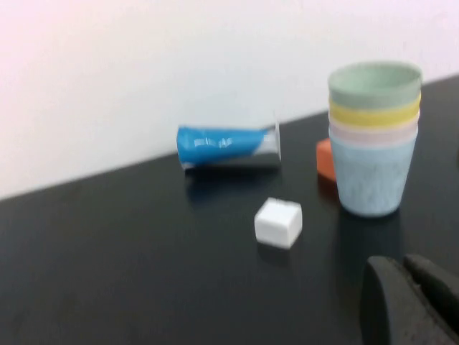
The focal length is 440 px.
the white cube located at column 280, row 217 grip opening:
4.8 centimeters.
greater camera distance (the white cube located at column 280, row 217, the orange cube located at column 324, row 157):
The orange cube.
the pink cup distance from lens:
37.7 centimeters.
